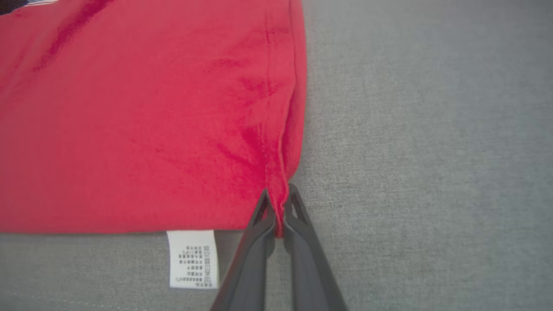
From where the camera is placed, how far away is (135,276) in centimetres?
11.6

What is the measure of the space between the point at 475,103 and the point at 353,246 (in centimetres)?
10.3

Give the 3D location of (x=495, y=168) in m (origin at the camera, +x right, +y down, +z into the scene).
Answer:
(0.107, -0.002, 0.100)

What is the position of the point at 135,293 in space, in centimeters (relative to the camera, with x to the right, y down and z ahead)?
(-7.6, 6.6, 11.3)

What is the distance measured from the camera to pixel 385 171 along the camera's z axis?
0.107 metres

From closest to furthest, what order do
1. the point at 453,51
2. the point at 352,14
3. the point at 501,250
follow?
the point at 501,250
the point at 453,51
the point at 352,14

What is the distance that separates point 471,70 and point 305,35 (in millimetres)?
104

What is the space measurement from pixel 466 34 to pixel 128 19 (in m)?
0.257

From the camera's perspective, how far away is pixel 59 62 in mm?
177

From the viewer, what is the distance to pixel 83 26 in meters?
0.186

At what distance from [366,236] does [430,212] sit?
1.26 inches

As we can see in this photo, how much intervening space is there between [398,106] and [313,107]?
4.7 centimetres

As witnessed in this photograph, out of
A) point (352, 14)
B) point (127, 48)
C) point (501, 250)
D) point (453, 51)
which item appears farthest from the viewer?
point (127, 48)

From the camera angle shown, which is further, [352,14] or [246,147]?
[352,14]

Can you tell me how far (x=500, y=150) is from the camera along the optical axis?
0.102 metres

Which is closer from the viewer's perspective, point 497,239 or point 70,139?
point 497,239

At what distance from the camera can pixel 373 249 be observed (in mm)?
98

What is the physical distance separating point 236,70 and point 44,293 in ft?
0.607

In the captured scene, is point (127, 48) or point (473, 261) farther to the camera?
point (127, 48)

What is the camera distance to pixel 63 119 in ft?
0.523

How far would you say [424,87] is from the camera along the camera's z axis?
0.119 metres

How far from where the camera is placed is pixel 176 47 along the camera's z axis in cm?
16.2

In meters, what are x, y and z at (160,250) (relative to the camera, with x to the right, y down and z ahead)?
(-0.065, 0.044, 0.119)
